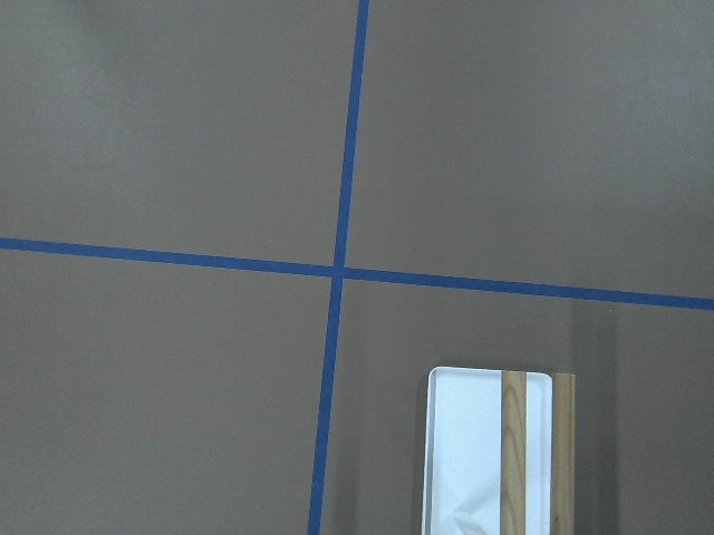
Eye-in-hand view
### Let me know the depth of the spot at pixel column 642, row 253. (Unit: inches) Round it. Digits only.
18

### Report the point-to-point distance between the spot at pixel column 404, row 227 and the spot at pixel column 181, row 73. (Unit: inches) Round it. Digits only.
10

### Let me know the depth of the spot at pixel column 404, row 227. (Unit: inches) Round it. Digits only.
19

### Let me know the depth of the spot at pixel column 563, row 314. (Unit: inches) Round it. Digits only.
18

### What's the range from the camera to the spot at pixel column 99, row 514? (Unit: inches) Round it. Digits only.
17

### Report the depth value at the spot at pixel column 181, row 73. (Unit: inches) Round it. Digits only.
20

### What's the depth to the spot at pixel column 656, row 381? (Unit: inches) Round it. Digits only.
18

